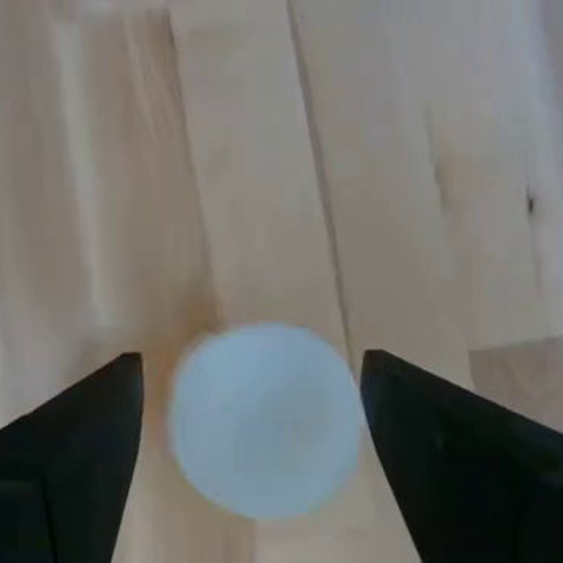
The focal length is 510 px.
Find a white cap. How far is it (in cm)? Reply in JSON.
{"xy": [263, 421], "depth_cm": 11.8}
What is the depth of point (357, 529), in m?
0.18
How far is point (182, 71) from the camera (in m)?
0.19
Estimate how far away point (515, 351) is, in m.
0.18
